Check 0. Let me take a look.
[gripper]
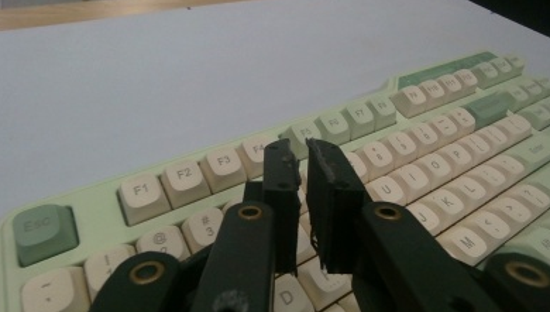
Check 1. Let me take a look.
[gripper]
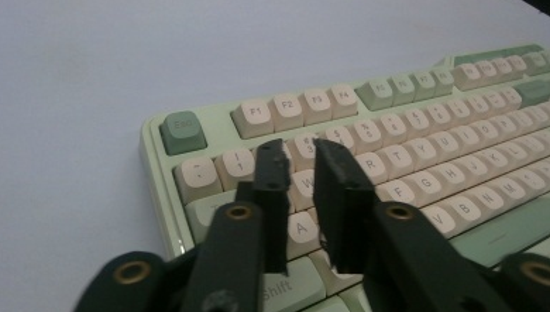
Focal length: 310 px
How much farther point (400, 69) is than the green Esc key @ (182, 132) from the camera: 14.5 centimetres.
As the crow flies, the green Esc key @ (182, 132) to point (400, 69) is 22.5 centimetres.
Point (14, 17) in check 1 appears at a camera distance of 23.4 centimetres.
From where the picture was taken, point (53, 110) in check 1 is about 18.4 centimetres away.
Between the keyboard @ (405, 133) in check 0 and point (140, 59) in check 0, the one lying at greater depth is point (140, 59) in check 0.
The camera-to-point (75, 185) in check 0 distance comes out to 16.7 centimetres.
